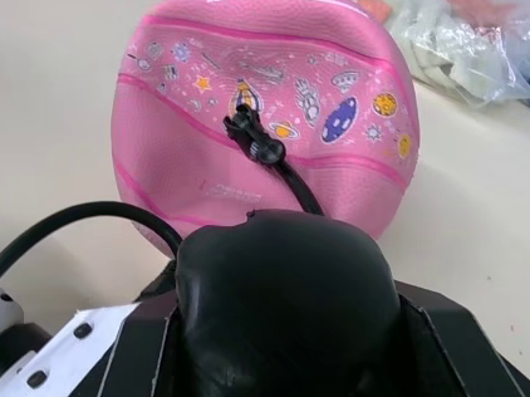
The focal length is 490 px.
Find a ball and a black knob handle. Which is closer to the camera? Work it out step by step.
Ball: pixel (273, 92), depth ≈ 26.3 cm
Black knob handle: pixel (278, 318), depth ≈ 7.3 cm
Compare the depths: 7.3 < 26.3
Closer to the camera: black knob handle
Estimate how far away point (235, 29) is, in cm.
25.0
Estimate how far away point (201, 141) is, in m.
0.274
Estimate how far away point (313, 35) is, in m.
0.242
